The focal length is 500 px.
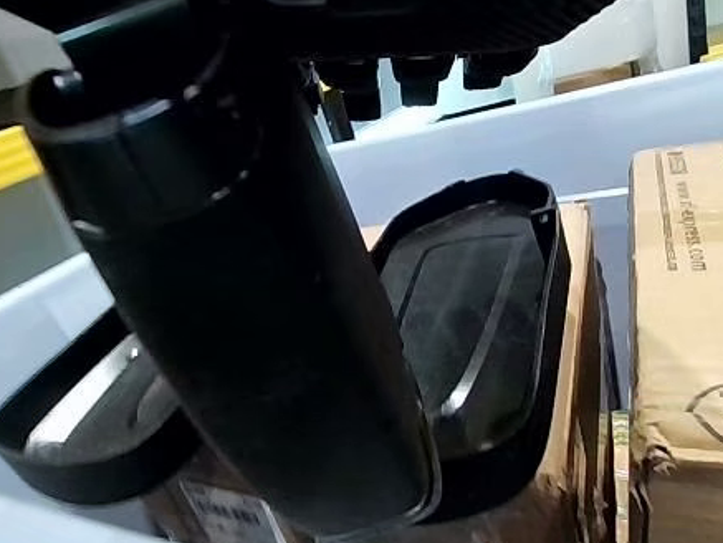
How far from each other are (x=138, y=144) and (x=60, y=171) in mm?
10

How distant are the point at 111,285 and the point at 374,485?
51mm

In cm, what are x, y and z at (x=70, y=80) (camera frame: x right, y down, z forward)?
(-3.2, -2.1, 5.4)

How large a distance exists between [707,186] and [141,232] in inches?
10.97

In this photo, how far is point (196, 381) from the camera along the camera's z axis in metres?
0.070

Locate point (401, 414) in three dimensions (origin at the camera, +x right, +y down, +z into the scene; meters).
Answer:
(0.007, 0.024, 0.085)

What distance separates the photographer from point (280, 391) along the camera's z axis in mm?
70

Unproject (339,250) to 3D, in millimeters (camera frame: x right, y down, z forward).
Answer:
(-3, -3, 70)

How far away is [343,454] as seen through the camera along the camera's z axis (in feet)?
0.259

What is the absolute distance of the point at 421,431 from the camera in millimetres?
91

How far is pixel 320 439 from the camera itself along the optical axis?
0.252 ft

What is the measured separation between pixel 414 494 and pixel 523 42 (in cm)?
7.5

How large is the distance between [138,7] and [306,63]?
0.081 ft

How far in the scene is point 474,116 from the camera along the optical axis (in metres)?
0.402

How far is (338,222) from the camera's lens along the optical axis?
0.230ft

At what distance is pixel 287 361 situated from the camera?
2.68 inches

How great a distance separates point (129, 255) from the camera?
58 millimetres
